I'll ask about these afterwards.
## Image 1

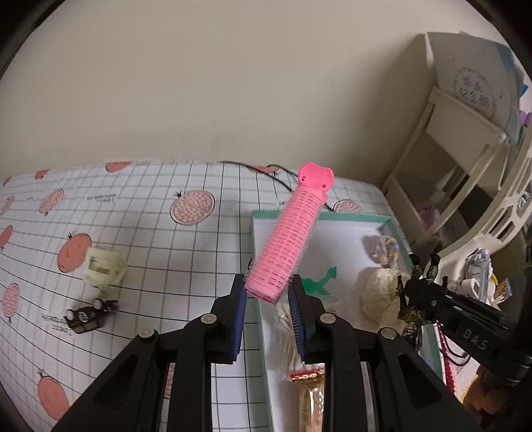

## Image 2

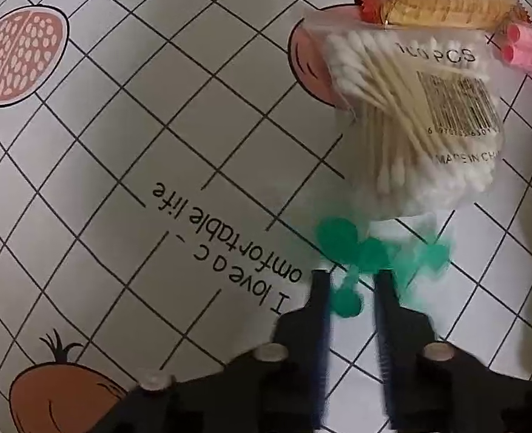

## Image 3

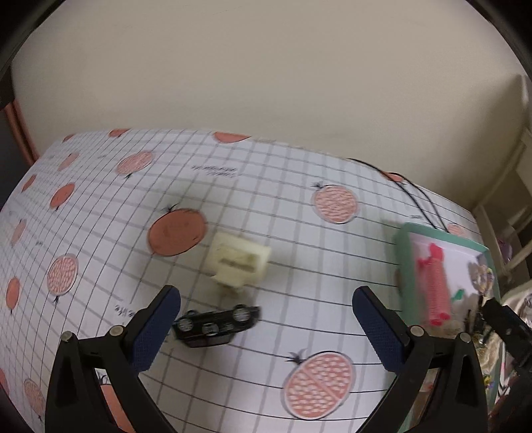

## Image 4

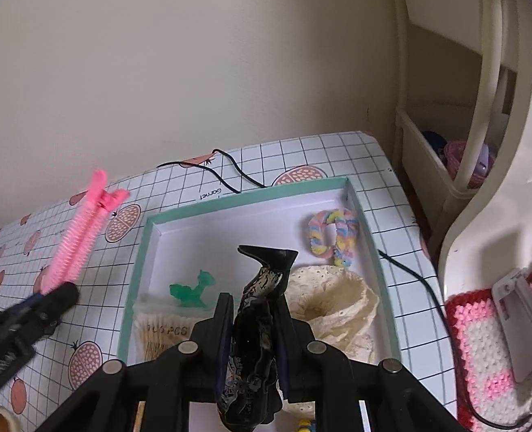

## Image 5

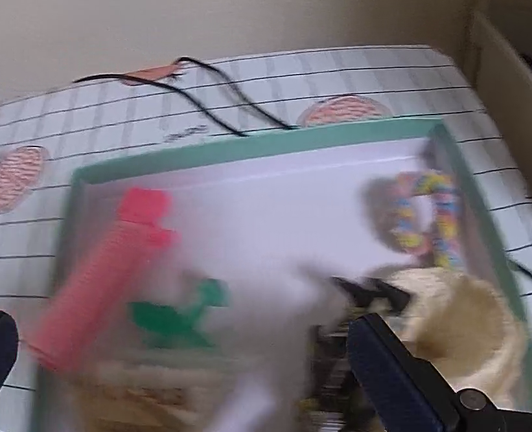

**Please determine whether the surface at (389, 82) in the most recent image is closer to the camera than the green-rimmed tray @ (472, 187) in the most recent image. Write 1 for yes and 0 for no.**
0

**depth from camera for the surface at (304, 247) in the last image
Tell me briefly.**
About 22 centimetres from the camera.

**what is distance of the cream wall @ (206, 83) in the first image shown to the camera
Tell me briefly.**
30 centimetres.

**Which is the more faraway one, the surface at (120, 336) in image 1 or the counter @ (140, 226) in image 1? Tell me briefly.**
I think the counter @ (140, 226) in image 1.

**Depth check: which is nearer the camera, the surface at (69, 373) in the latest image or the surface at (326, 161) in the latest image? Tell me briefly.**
That's the surface at (69, 373) in the latest image.

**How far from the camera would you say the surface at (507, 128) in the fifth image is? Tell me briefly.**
35 centimetres or so.

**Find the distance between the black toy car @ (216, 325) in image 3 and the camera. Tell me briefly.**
Close to 14 centimetres.

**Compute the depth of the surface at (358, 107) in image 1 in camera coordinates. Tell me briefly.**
The depth is 34 centimetres.

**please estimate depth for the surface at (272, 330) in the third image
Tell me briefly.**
The camera is 17 centimetres from the surface at (272, 330) in the third image.

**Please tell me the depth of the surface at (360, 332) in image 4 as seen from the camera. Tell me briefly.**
It's 14 centimetres away.

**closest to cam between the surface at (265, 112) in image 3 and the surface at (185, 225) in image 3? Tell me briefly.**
The surface at (185, 225) in image 3 is closest.

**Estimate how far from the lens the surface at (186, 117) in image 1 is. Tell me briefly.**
Somewhere near 35 centimetres.

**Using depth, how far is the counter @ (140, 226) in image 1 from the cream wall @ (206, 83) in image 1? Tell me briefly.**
Just about 28 centimetres.

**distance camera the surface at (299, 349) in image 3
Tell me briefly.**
The depth is 16 centimetres.

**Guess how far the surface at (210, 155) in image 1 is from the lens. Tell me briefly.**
The surface at (210, 155) in image 1 sits about 42 centimetres away.

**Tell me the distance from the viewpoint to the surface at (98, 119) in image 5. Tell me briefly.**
30 centimetres.

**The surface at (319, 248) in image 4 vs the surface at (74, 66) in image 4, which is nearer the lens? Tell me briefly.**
The surface at (319, 248) in image 4, by the look of it.

